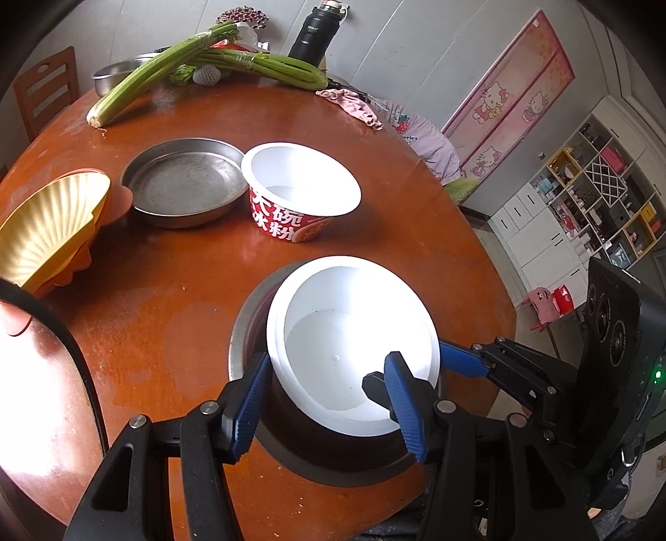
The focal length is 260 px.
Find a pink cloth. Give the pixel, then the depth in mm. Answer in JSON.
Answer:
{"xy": [354, 106], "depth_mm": 512}

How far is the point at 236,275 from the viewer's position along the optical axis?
0.19m

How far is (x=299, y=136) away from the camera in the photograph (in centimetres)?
35.0

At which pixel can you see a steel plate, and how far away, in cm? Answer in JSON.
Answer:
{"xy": [249, 332], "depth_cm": 12.9}

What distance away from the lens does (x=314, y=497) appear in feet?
0.42

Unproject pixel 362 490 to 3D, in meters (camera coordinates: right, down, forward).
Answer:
(0.023, 0.142, 0.140)

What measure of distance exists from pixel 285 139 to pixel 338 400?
1.154ft

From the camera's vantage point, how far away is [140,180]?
18.9cm

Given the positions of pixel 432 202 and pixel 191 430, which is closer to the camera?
pixel 191 430

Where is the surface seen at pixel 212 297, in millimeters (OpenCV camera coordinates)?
(-86, 5, 173)

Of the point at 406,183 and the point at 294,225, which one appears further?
the point at 406,183

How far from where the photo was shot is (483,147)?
5.066 ft

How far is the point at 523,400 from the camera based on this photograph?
11.5cm

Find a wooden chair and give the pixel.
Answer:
[45, 91]

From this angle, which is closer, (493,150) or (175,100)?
(175,100)

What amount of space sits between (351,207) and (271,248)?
7.7cm

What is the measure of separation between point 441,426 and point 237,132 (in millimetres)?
394

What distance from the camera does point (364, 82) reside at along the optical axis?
97.7 cm

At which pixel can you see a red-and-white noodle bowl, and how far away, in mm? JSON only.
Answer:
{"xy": [300, 187], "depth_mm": 258}

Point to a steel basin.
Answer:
(116,74)

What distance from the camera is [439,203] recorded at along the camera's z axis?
430 mm

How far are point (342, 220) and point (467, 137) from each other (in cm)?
185.5

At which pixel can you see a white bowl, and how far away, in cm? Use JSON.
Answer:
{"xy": [354, 345], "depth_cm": 18.3}
